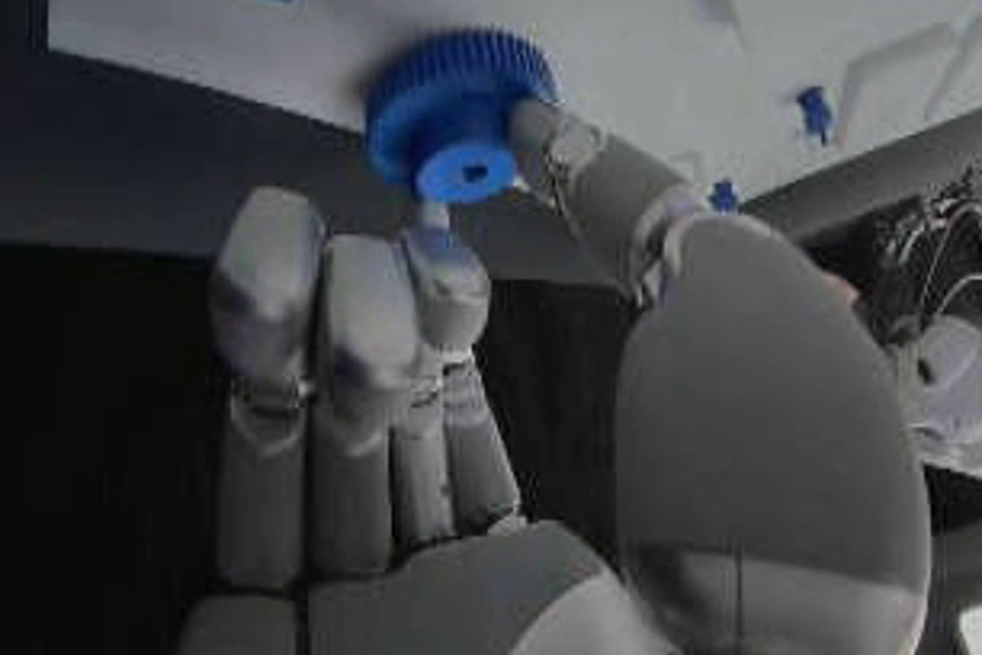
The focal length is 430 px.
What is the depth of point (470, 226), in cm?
25.6
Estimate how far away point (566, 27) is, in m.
0.11
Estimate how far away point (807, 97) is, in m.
0.17
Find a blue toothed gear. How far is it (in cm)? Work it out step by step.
Position in the image: (441, 117)
Endpoints: (413, 186), (498, 32)
Size in pixels = √((498 − 413)² + (186 − 32)²) = 176 px
Actual size ≈ 4.5 cm
Distance from the camera = focal length × actual size ÷ size in pixels = 430 × 4.5 ÷ 176 = 11.0 cm
